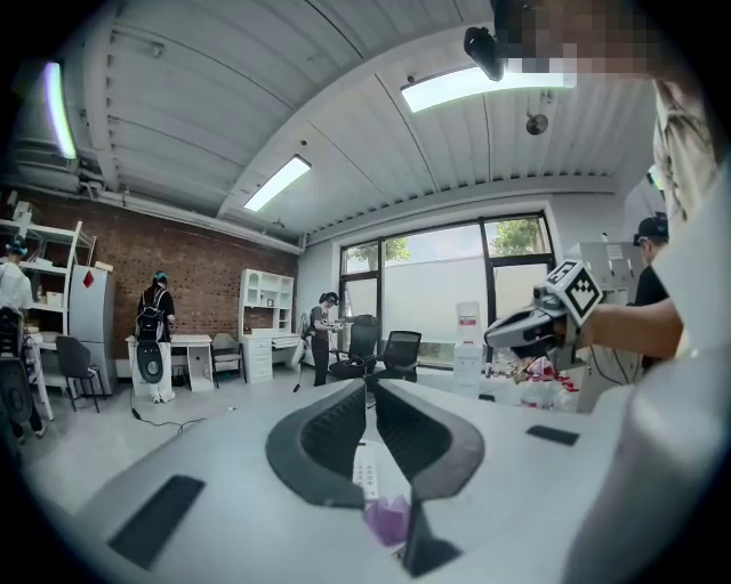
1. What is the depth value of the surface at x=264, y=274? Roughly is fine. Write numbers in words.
Two hundred ninety-nine centimetres.
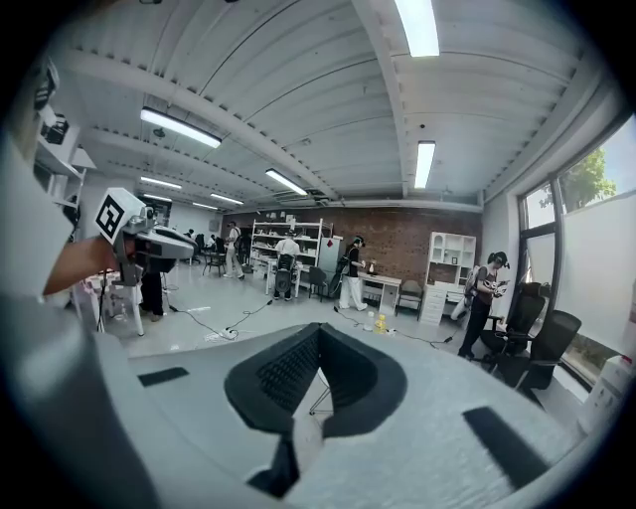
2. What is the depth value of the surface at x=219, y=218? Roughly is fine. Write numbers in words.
Six hundred three centimetres.
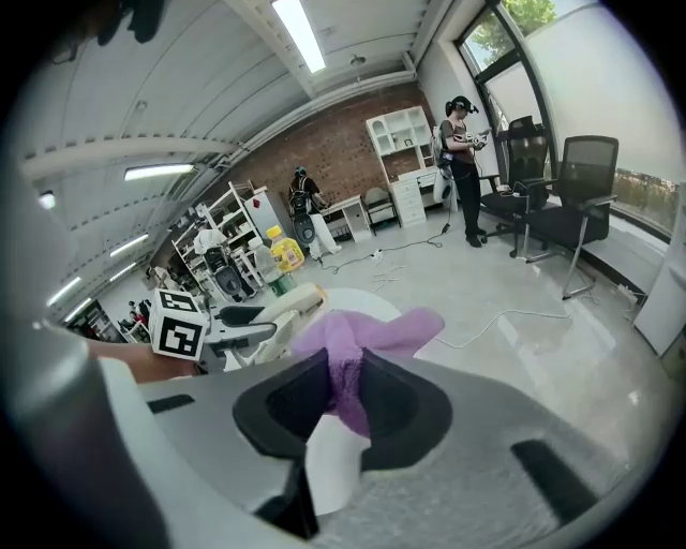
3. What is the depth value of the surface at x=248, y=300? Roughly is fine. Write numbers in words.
Two hundred fifty-four centimetres.
